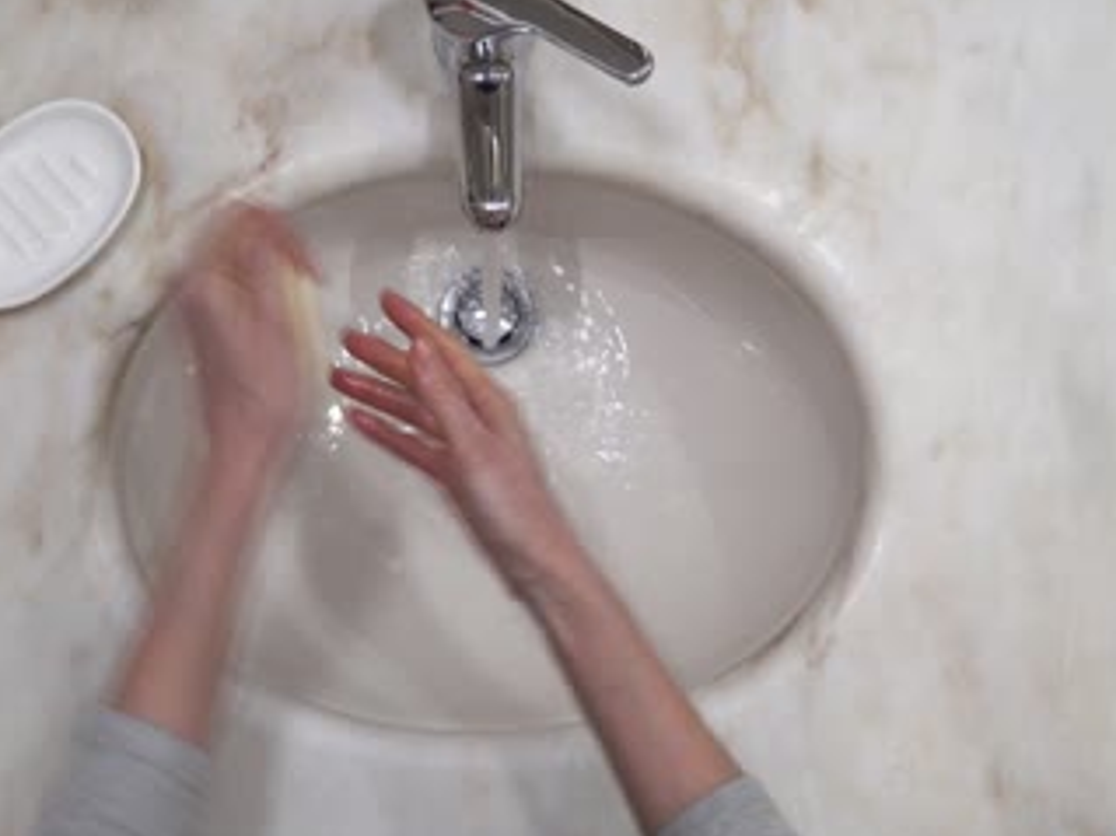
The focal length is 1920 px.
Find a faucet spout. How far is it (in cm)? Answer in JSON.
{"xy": [488, 145], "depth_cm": 97.3}
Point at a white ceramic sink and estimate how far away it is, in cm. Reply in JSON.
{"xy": [617, 431], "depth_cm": 111.0}
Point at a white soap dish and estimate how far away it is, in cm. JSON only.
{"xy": [33, 204], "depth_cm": 103.9}
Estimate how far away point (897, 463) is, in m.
0.967
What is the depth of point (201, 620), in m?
0.942
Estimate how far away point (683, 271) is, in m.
1.103
